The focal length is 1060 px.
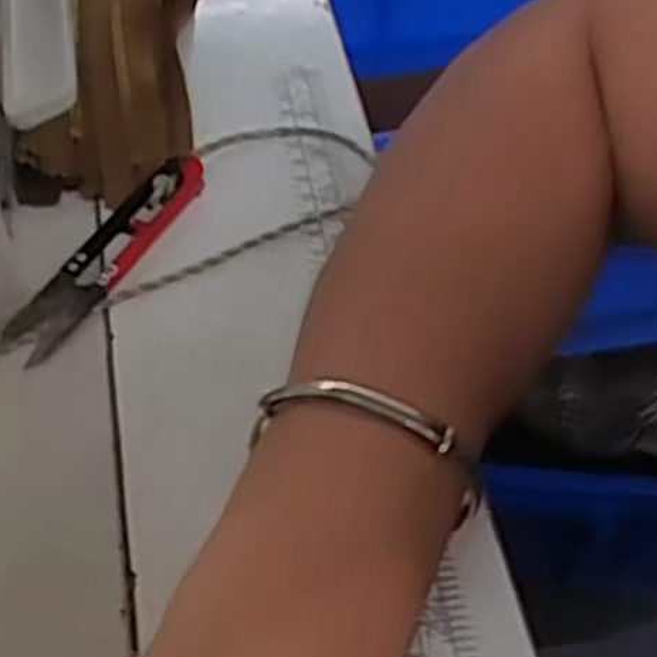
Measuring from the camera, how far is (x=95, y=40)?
1.466 ft

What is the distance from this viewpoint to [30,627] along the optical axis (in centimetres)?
30.1

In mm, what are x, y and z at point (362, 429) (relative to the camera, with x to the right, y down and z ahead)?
(8, 25, 264)

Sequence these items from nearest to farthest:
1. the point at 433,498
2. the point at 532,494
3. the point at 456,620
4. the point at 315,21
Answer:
the point at 433,498 → the point at 456,620 → the point at 315,21 → the point at 532,494

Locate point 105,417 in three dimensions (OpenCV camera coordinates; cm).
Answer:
(-7.4, 3.0, 34.7)

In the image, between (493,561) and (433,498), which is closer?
(433,498)

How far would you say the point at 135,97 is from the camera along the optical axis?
16.43 inches

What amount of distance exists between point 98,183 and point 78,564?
158 mm

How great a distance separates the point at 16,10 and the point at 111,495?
0.564 ft

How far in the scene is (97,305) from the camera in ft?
1.228

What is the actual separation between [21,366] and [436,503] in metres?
0.165

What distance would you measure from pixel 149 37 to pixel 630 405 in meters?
0.506

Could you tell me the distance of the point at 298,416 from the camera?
26.8 centimetres

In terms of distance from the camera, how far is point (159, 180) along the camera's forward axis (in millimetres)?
399

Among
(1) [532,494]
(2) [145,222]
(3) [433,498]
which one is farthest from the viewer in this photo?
(1) [532,494]

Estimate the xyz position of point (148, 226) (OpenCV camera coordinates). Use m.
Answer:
(-0.066, -0.037, 0.391)

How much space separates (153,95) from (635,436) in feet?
1.681

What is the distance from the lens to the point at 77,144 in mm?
412

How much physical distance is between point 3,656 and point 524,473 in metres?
0.574

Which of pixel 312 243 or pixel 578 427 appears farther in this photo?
pixel 578 427

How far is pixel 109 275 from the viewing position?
0.378m

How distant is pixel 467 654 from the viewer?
0.297m

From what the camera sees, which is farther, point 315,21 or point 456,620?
point 315,21
